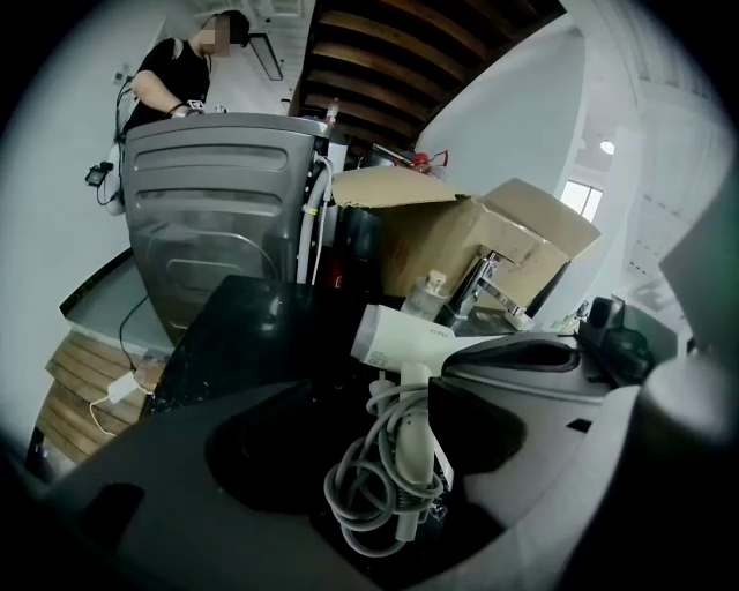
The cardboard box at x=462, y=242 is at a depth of 13 in.
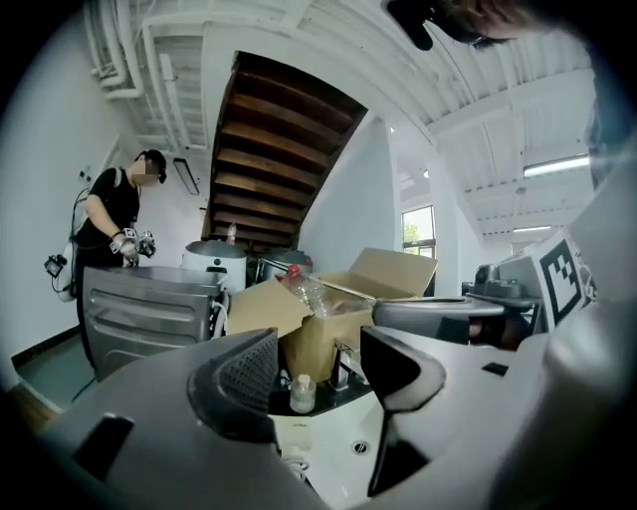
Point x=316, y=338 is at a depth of 17 in.
